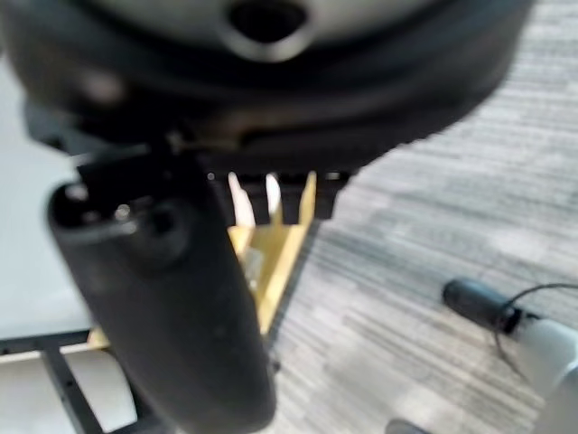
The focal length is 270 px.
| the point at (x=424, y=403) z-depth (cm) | 52.4 |
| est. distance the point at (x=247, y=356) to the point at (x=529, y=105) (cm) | 64.6 |
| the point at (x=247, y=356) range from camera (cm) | 8.8 |
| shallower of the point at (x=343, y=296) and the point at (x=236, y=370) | point at (x=236, y=370) |
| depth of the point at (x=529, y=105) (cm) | 48.1 |
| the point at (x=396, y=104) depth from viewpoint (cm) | 5.0 |
